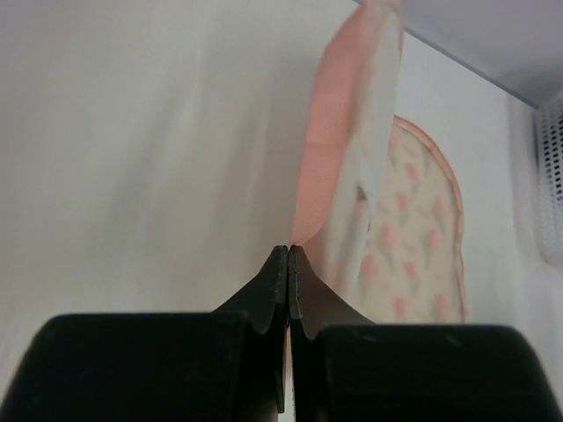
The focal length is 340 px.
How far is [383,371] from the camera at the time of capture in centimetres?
3.0

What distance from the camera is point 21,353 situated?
0.691 feet

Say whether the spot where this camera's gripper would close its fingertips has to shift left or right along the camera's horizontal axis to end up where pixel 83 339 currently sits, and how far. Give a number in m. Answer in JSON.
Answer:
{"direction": "left", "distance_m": 0.020}

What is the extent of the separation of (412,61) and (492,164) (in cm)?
19.1

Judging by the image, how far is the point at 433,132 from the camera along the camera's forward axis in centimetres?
45.5

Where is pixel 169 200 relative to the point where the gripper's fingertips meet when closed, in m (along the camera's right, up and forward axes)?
(-0.091, 0.028, 0.114)

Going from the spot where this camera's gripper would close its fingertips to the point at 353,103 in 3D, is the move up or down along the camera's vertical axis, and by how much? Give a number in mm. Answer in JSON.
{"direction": "up", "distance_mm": 87}

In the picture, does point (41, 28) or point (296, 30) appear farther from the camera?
point (296, 30)

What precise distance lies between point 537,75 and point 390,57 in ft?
1.606

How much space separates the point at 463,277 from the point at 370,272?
5.71 inches

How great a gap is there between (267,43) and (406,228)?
0.252 m

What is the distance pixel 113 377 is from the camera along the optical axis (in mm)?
30

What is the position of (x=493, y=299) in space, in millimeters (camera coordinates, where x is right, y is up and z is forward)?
(264, -112, 432)

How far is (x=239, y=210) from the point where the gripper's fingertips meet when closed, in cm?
14.6

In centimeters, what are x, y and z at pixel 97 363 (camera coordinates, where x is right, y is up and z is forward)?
(-1.7, -1.4, 3.1)

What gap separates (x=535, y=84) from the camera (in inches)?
22.64

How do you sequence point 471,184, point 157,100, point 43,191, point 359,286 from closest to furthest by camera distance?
point 43,191 < point 157,100 < point 359,286 < point 471,184

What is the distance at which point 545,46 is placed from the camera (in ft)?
1.681

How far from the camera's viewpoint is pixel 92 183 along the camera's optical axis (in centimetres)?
25.0

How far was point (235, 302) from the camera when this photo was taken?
0.086m

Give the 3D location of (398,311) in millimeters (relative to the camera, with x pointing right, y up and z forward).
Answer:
(117, -104, 355)

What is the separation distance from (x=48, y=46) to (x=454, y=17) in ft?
1.634

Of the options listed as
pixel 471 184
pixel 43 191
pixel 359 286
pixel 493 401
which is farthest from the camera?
pixel 471 184

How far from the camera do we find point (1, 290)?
0.214 meters

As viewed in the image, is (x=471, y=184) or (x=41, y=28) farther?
(x=471, y=184)

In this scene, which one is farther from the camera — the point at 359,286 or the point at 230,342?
the point at 359,286

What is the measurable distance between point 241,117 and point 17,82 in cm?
17.0
